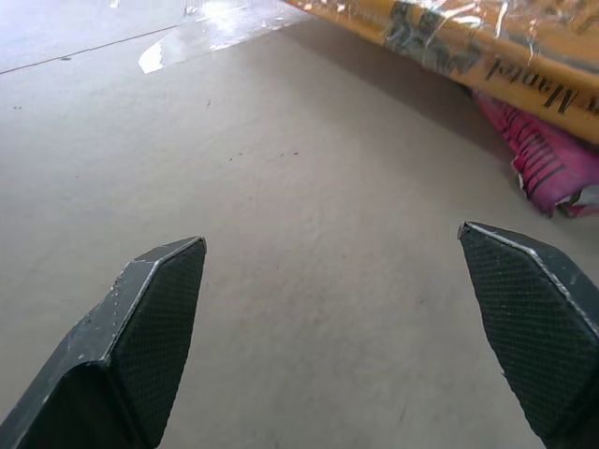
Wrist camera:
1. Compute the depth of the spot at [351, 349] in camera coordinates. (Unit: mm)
118
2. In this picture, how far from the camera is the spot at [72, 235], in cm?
14.1
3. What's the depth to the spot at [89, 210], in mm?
149
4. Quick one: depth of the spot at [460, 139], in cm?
18.5
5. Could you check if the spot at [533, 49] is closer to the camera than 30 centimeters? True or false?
true
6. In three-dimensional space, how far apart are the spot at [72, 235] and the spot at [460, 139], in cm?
18.1
